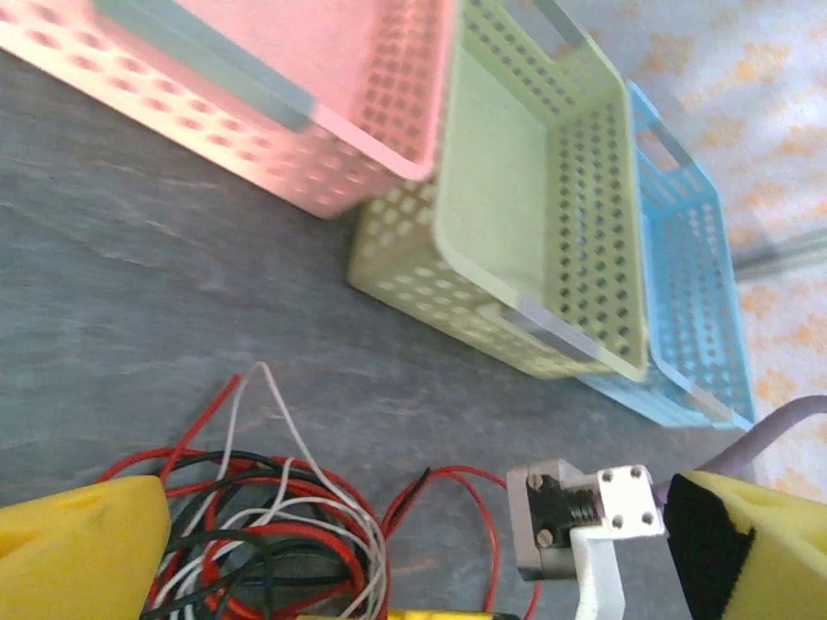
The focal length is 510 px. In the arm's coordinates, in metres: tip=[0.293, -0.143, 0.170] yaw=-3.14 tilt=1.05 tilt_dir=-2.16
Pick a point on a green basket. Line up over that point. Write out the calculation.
Green basket: at (509, 252)
Where the gripper would land: (144, 497)
Gap right in the image ≈ 0.242 m
Gap up in the image ≈ 0.186 m
Image right, in the arm's axes = (cos(yaw), sin(yaw)) = (cos(-3.14), sin(-3.14)) = (-1.000, -0.002)
Image up, in the arm's axes = (-sin(yaw), cos(yaw)) = (0.002, -1.000)
Move = gap right * image right + gap up * image up = 0.242 * (-1.000, -0.002) + 0.186 * (0.002, -1.000) = (-0.242, -0.186) m
Goal = tip + move = (0.293, -0.143) + (-0.242, -0.186) = (0.051, -0.329) m
Length of the move = sqrt((-0.242)^2 + (-0.186)^2) = 0.305 m
Lined up already (within 0.02 m)? 0.305 >= 0.02, so no
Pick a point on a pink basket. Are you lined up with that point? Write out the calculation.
Pink basket: at (326, 115)
Where the gripper would land: (144, 497)
Gap right in the image ≈ 0.020 m
Gap up in the image ≈ 0.146 m
Image right, in the arm's axes = (cos(yaw), sin(yaw)) = (cos(-3.14), sin(-3.14)) = (-1.000, -0.002)
Image up, in the arm's axes = (-sin(yaw), cos(yaw)) = (0.002, -1.000)
Move = gap right * image right + gap up * image up = 0.020 * (-1.000, -0.002) + 0.146 * (0.002, -1.000) = (-0.020, -0.146) m
Goal = tip + move = (0.293, -0.143) + (-0.020, -0.146) = (0.273, -0.289) m
Length of the move = sqrt((-0.020)^2 + (-0.146)^2) = 0.147 m
Lined up (within 0.02 m)? 0.147 >= 0.02, so no
